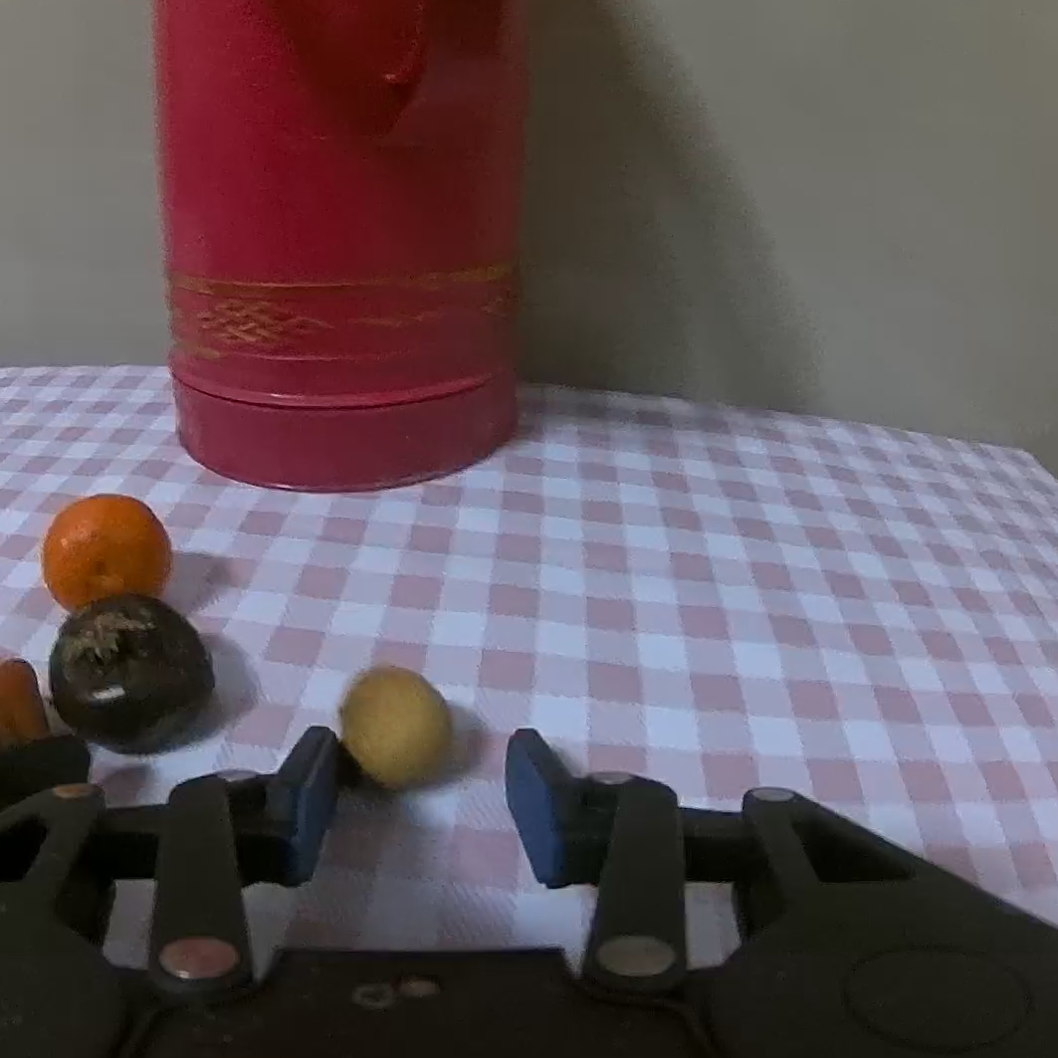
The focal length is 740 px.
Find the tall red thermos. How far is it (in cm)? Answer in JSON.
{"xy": [339, 294], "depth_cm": 23.8}
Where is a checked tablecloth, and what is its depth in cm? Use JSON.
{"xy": [787, 592], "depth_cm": 22.8}
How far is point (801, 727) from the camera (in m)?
0.180
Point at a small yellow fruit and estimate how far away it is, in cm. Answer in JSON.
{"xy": [396, 727], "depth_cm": 13.8}
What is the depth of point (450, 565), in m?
0.239
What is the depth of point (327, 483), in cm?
27.4
